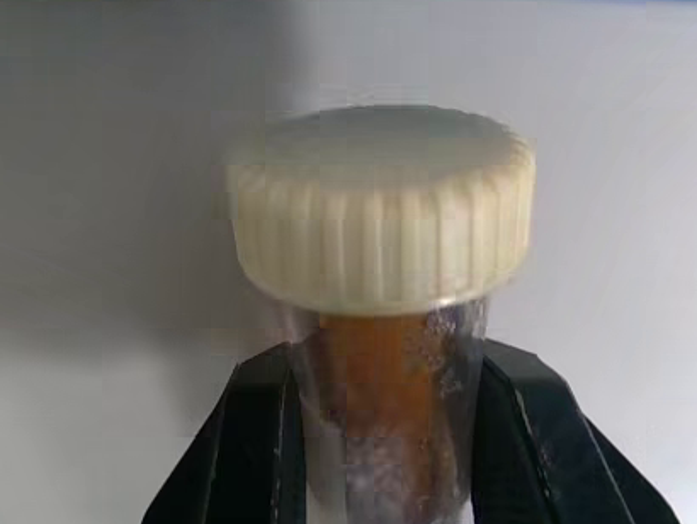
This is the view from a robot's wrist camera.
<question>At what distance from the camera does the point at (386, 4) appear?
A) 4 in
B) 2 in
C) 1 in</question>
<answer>A</answer>
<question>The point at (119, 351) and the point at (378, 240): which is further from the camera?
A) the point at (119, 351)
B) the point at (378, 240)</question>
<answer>A</answer>
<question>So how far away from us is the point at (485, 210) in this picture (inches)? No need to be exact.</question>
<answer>3 in.</answer>
